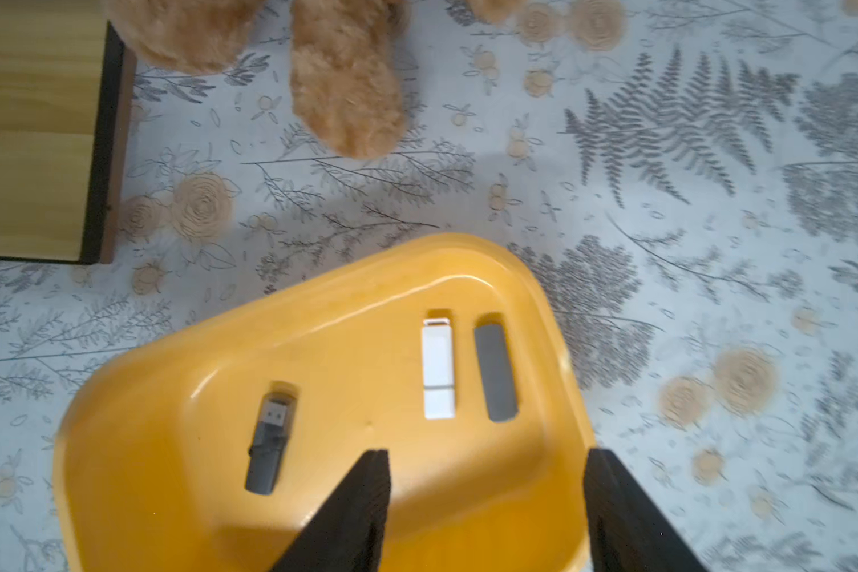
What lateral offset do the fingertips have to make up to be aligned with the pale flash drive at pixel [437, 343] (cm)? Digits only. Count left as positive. 3.2
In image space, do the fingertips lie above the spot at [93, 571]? yes
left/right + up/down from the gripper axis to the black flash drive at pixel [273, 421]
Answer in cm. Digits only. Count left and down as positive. 13.1, 10.3
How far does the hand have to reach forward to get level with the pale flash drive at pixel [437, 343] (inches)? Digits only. 4.9
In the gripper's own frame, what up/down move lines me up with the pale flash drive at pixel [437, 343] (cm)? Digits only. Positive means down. 6.4
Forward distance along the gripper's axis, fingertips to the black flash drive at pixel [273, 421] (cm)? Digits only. 10.2
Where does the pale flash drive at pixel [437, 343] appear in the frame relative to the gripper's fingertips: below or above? above
